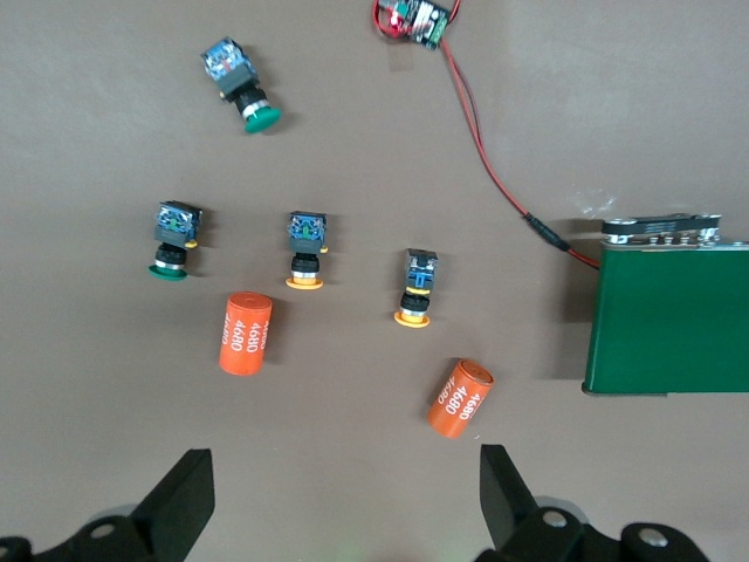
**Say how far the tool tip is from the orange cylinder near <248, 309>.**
331 mm

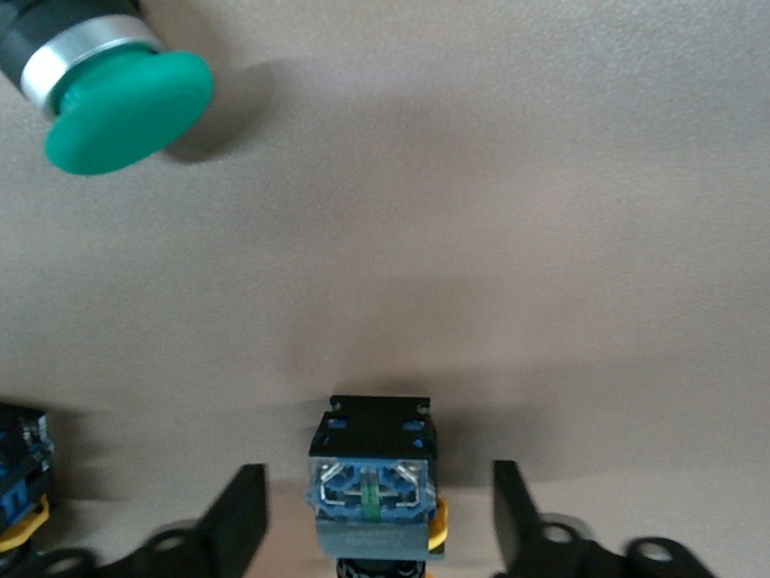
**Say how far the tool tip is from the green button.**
129 mm

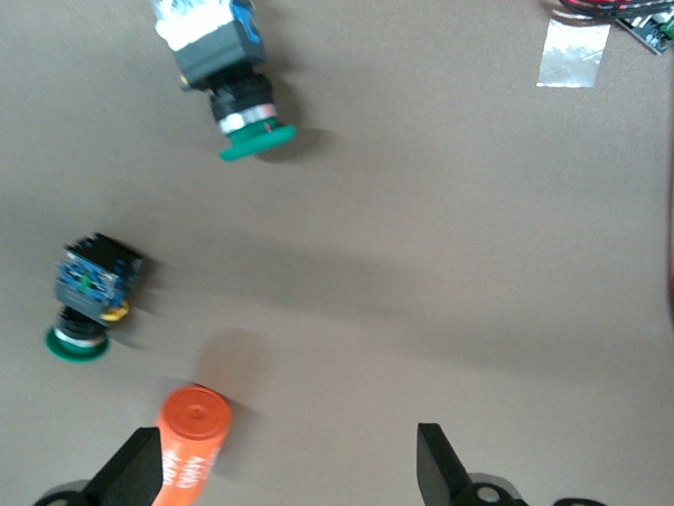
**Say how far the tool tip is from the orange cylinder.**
145 mm

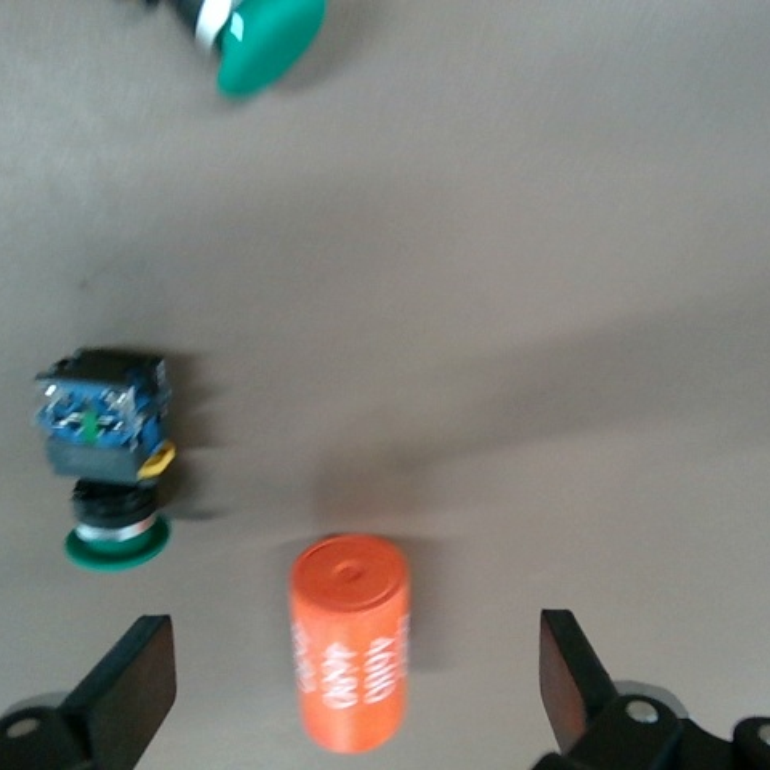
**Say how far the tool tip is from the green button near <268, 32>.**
156 mm

